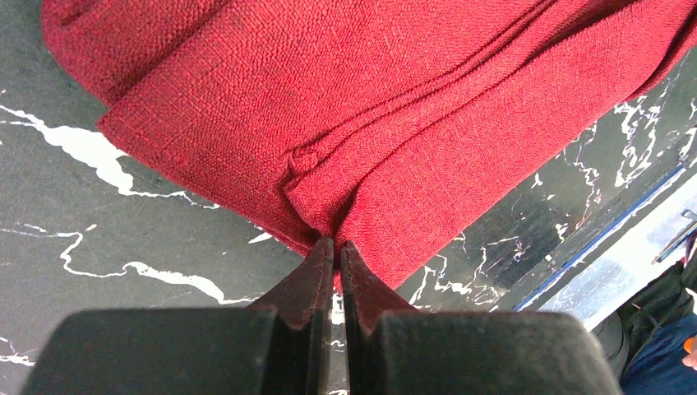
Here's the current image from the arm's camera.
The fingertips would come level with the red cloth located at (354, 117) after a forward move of 2.6 centimetres.
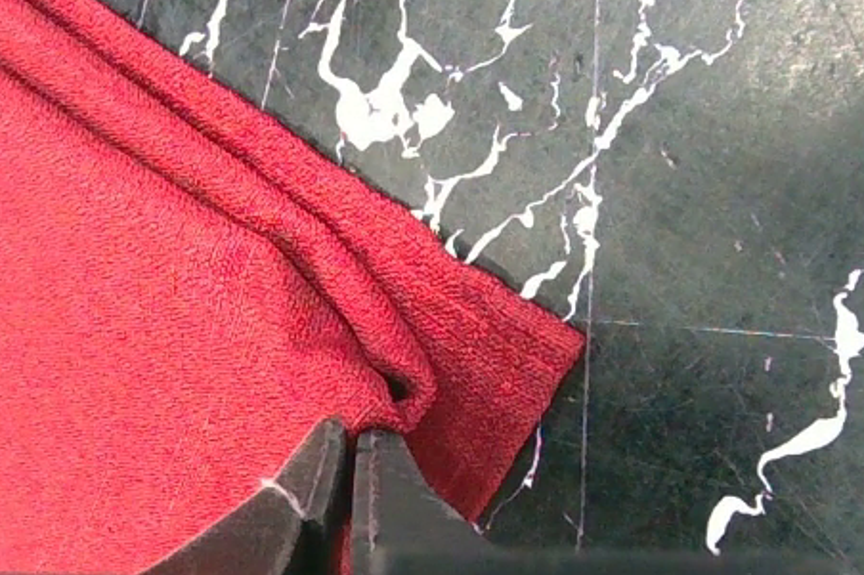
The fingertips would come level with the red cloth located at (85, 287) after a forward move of 5.2 centimetres.
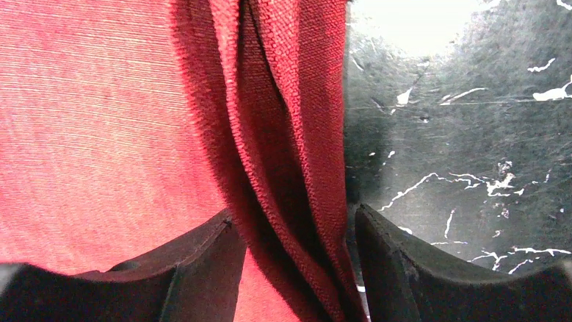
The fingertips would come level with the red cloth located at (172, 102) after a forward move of 2.7 centimetres.
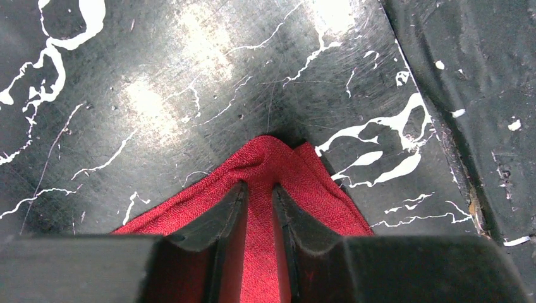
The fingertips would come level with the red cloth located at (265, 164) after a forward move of 0.7 centimetres.
